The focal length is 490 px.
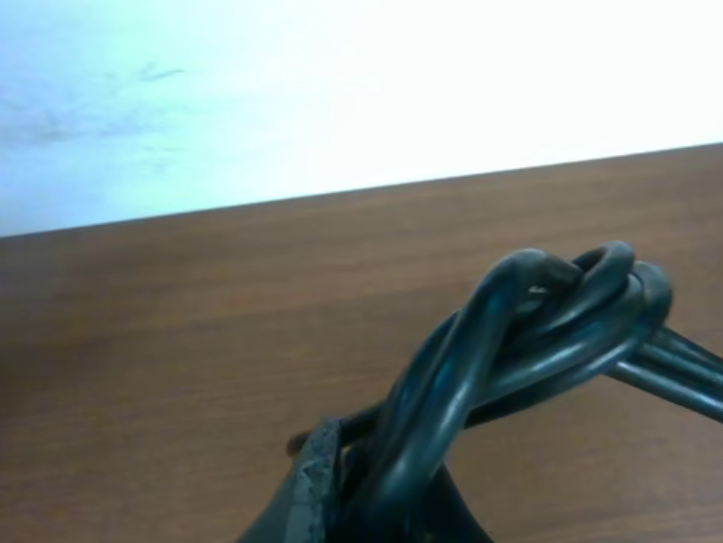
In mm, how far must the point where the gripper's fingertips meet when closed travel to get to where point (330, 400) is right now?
346

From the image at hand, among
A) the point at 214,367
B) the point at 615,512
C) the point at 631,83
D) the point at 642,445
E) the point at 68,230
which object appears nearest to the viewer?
the point at 615,512

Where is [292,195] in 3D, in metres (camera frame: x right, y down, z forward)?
(-0.079, -0.089, 0.574)

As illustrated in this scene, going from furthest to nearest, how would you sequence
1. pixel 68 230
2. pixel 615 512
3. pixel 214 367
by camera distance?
pixel 68 230 → pixel 214 367 → pixel 615 512

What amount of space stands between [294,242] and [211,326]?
12.6 centimetres

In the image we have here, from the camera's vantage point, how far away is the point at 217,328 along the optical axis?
1.580 ft

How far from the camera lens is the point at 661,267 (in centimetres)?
49.0

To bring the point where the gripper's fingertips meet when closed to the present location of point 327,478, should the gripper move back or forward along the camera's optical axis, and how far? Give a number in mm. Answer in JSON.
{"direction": "back", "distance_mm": 26}

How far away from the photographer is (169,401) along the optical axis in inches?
17.28

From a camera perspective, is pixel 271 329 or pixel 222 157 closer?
pixel 271 329

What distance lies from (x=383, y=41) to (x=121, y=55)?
0.739ft

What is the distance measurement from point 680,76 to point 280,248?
0.47m

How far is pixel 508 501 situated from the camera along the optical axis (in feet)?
1.22

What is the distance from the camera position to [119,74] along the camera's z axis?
43.3cm

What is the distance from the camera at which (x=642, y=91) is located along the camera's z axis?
51.8 centimetres

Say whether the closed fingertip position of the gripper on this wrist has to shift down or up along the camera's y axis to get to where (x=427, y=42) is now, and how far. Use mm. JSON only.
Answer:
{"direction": "up", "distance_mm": 243}

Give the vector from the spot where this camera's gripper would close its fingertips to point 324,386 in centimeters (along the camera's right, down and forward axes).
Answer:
(-3.5, 6.9, 34.3)

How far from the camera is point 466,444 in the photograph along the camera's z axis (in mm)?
400

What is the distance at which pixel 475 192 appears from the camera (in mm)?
568

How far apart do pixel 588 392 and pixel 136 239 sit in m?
0.49

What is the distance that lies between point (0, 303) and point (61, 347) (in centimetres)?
9.7

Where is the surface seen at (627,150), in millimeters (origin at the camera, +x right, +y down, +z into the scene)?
(327, -149, 586)

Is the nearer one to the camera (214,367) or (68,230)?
(214,367)

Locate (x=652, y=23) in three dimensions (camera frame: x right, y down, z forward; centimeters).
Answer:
(28.0, -23.8, 45.5)

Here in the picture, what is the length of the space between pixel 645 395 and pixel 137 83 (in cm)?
52.6

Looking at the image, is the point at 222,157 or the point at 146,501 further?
the point at 222,157

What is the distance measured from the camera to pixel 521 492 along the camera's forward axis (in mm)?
375
